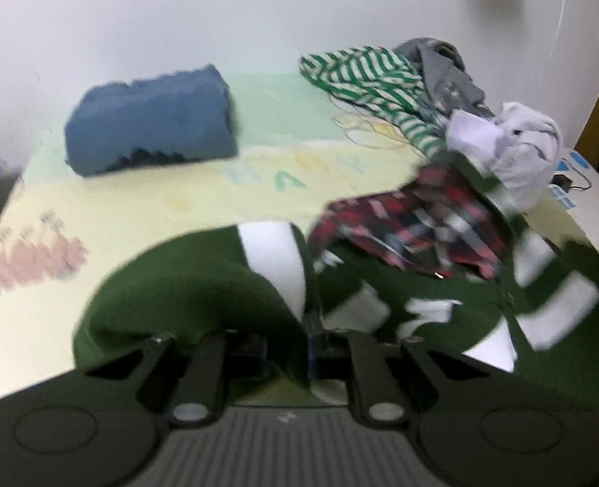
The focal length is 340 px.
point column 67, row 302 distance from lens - 0.22m
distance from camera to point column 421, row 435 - 0.05m
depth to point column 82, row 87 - 0.41m
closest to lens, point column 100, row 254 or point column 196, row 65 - Point column 100, row 254
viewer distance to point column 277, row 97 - 0.48m
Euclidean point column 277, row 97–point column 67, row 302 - 0.41m
